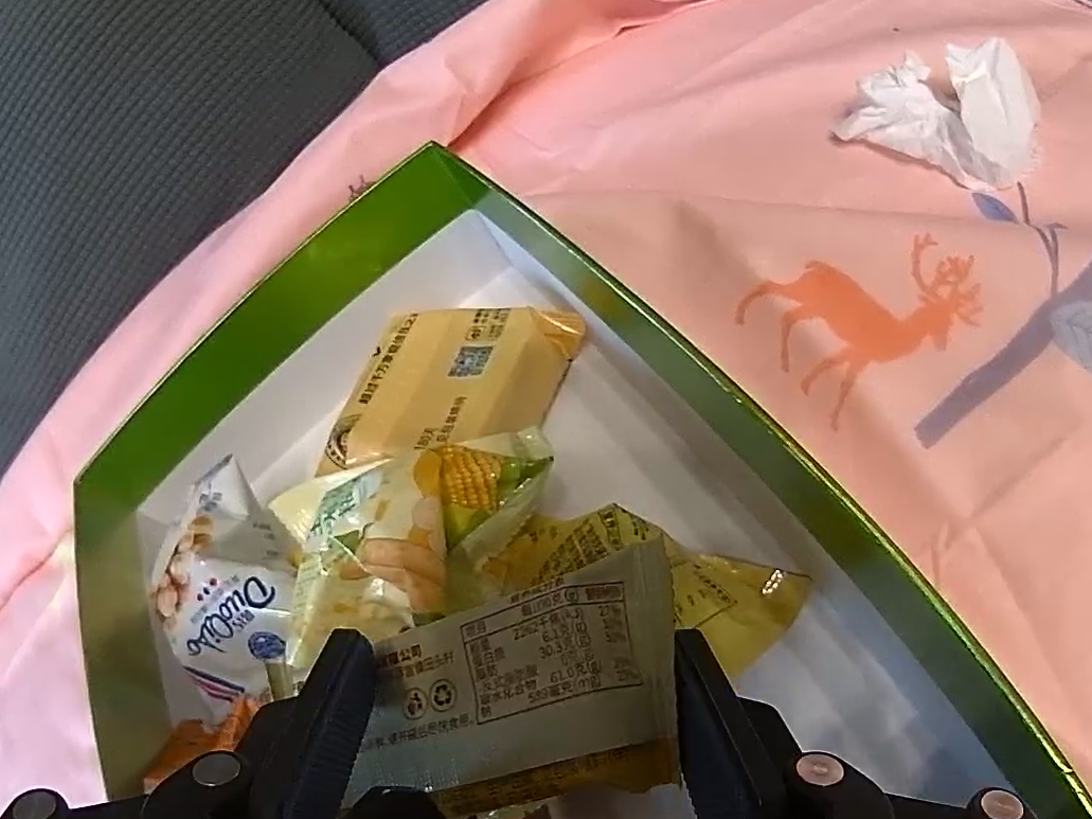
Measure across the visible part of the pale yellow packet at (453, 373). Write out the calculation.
Actual span ~ 8.3 cm
Opposite edges: (349, 397), (579, 346)
Span in pixels = sqrt((579 - 349)**2 + (397 - 346)**2) = 236 px
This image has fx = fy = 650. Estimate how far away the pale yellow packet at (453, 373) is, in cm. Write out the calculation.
Distance = focal length * actual span / span in pixels = 650 * 8.3 / 236 = 22.9 cm
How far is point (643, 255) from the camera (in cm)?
24.2
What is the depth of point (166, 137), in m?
0.320
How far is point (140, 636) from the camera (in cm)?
21.1
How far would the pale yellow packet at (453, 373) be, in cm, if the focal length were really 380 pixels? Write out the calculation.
Distance = focal length * actual span / span in pixels = 380 * 8.3 / 236 = 13.4 cm
